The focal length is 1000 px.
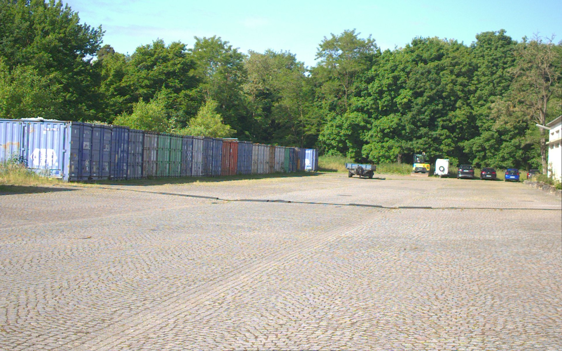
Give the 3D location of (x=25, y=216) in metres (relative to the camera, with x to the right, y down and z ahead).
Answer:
(-5.85, 1.02, 23.08)

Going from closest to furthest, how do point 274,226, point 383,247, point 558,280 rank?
point 558,280 → point 383,247 → point 274,226

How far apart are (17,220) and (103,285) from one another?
33.9 feet

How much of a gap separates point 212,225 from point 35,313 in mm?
12262

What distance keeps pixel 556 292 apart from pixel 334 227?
37.7ft

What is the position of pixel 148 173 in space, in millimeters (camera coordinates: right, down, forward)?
(-6713, 96, 51474)

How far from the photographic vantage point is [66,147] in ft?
138

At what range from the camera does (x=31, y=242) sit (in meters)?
16.6

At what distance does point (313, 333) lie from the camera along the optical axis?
918 centimetres

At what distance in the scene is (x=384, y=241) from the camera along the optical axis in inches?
787

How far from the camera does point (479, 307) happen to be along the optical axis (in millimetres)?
10916

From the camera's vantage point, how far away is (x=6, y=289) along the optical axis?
11075 mm

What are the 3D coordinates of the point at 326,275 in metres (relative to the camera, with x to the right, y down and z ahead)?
(0.64, 1.41, 13.67)

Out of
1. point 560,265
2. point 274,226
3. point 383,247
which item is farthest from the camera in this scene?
point 274,226

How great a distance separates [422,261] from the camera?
52.1 feet

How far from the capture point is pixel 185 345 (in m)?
8.51

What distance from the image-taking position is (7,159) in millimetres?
42688

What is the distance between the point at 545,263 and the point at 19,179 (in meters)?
28.4

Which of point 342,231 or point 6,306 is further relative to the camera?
point 342,231

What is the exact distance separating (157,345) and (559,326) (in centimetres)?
397

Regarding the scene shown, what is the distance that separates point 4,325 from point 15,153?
3478 cm

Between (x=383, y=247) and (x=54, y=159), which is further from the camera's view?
(x=54, y=159)

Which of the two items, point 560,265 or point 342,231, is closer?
point 560,265
